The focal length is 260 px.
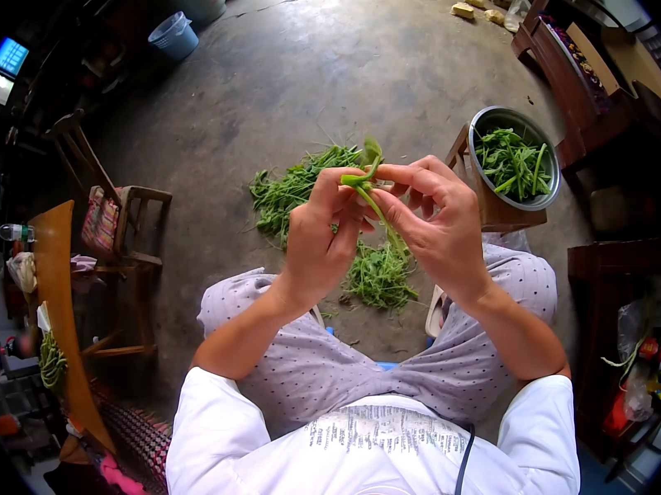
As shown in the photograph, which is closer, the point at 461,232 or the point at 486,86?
the point at 461,232

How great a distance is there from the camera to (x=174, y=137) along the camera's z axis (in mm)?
985

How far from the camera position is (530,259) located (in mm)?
281

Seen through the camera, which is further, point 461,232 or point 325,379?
point 325,379

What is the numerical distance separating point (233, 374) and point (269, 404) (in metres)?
0.137

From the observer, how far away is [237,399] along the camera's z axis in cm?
25.9

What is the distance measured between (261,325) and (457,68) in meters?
1.218

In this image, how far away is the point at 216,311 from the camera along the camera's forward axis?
1.145 ft

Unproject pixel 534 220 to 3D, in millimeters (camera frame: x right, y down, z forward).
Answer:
(509, -69, 484)

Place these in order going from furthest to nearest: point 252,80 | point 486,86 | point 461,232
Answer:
point 252,80
point 486,86
point 461,232

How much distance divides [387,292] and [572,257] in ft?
2.556

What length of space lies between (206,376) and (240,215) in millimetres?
735

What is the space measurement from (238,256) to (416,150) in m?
0.749

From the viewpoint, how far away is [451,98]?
80.5 centimetres

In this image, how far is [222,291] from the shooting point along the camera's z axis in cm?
36.9

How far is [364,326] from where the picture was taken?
2.633ft

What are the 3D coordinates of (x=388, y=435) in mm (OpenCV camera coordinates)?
(70, 231, 243)

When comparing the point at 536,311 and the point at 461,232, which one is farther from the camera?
the point at 536,311

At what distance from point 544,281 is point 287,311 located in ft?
1.068

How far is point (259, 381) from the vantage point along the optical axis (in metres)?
0.362

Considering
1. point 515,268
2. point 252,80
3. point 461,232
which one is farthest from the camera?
point 252,80

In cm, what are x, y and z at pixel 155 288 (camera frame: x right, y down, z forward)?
(-81.0, 18.7, 96.4)

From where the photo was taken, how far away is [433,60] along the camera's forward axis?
2.727 feet
